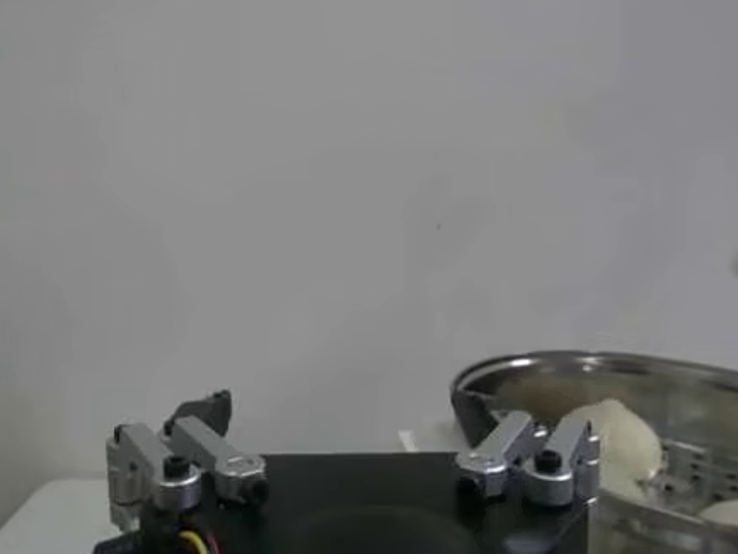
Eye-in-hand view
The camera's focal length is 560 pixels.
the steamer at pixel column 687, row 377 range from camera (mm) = 506
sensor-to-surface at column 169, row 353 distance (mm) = 663
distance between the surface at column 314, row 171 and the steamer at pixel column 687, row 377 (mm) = 414
